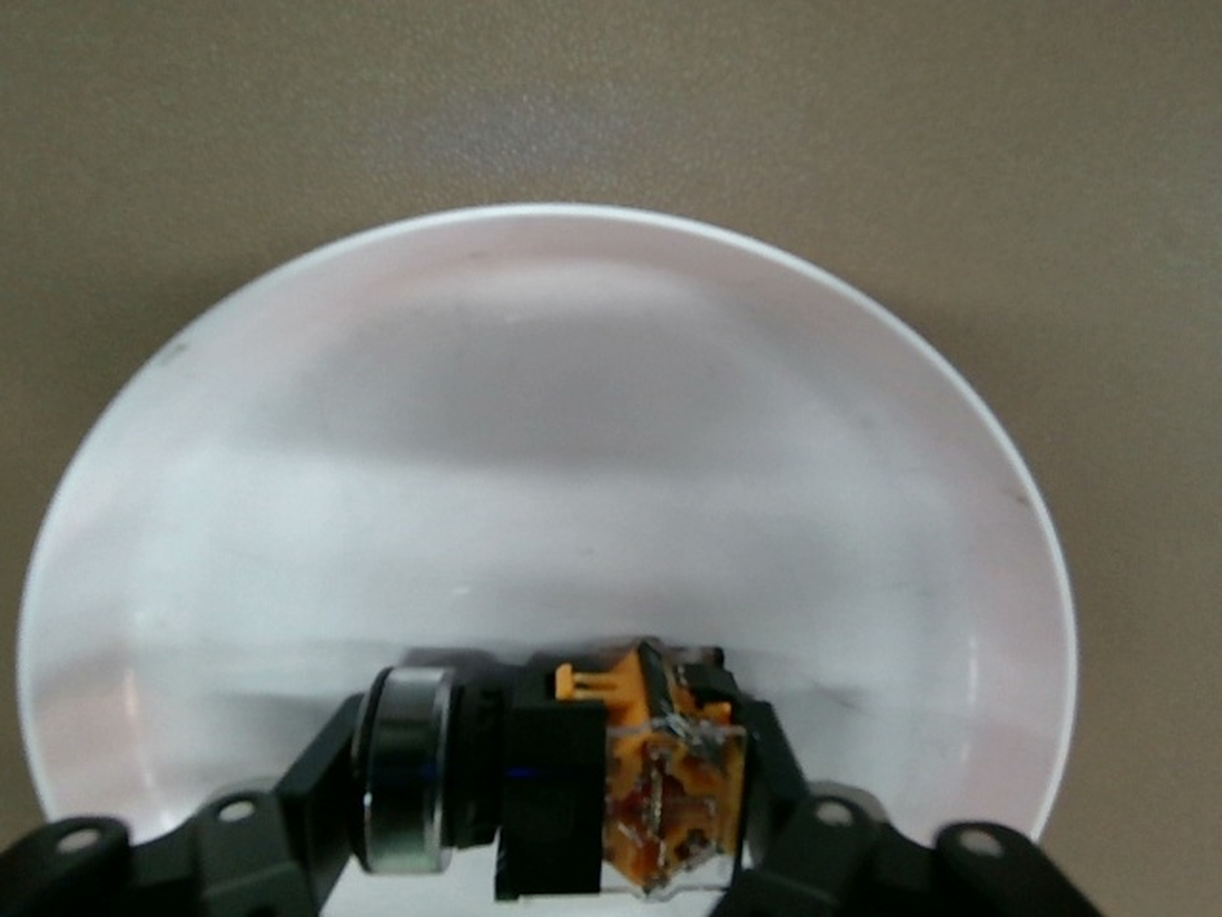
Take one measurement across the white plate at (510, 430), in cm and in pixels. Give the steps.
Real size ≈ 16.1 cm
Opposite edges: (47, 519), (1049, 522)
Apparent size = √((1049 - 47)² + (522 - 519)²) = 1002 px
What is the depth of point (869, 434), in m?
0.131
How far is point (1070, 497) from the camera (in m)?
0.143
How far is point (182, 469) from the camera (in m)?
0.127
